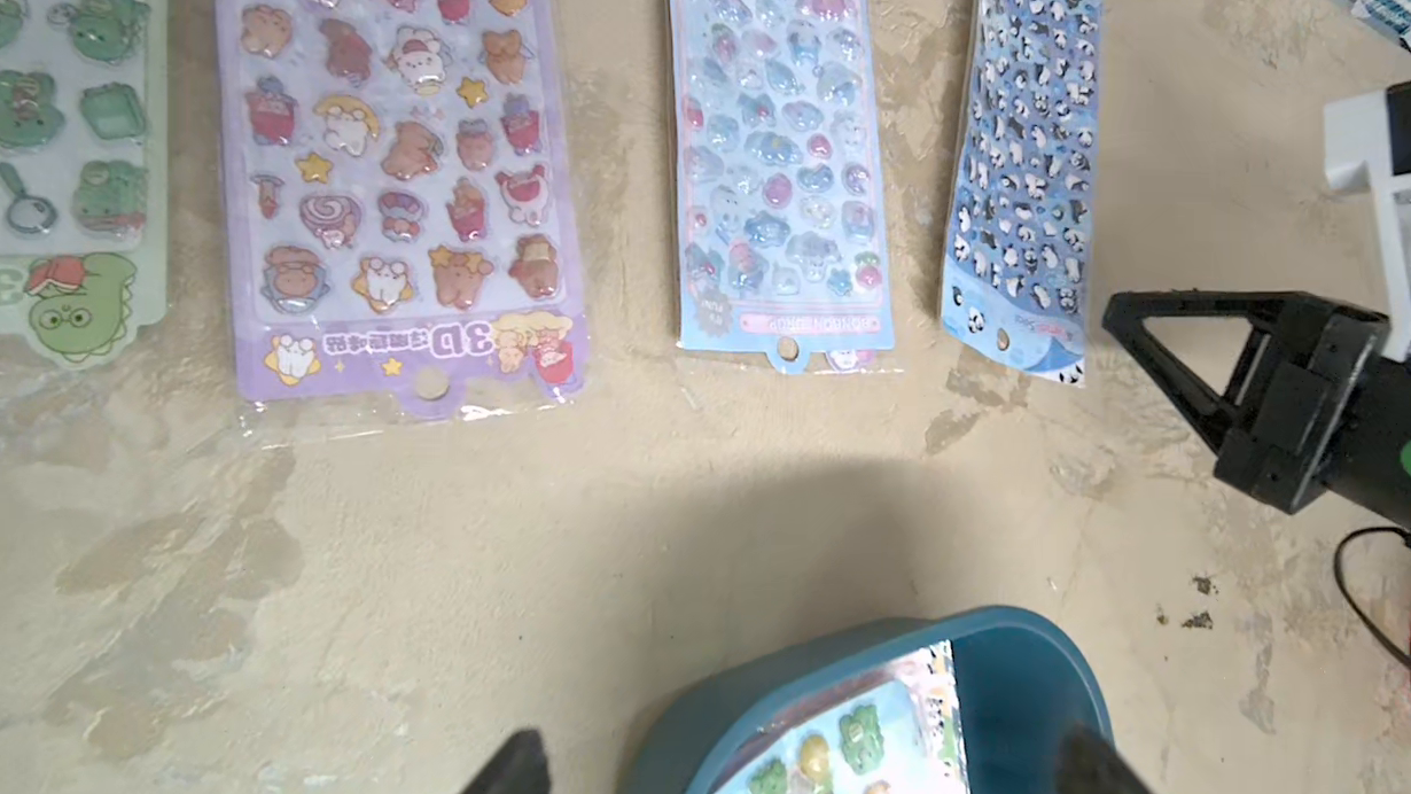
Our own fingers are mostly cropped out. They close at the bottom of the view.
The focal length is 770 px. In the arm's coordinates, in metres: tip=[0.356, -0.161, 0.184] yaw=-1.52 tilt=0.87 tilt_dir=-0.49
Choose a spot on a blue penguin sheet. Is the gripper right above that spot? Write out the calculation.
Blue penguin sheet: at (1023, 191)
Where the gripper would land: (523, 624)
Gap right in the picture ≈ 0.212 m
Gap up in the picture ≈ 0.171 m
Picture right, in the arm's axes = (cos(yaw), sin(yaw)) = (cos(-1.52), sin(-1.52)) = (0.051, -0.999)
Picture up, in the arm's axes = (-sin(yaw), cos(yaw)) = (0.999, 0.051)
Move = gap right · picture right + gap up · picture up = 0.212 · (0.051, -0.999) + 0.171 · (0.999, 0.051) = (0.182, -0.203) m
New position = tip + move = (0.356, -0.161) + (0.182, -0.203) = (0.538, -0.364) m
Distance to move = √(0.182² + (-0.203)²) = 0.273 m
Lined up (within 0.02 m)? 0.273 ≥ 0.02, so no
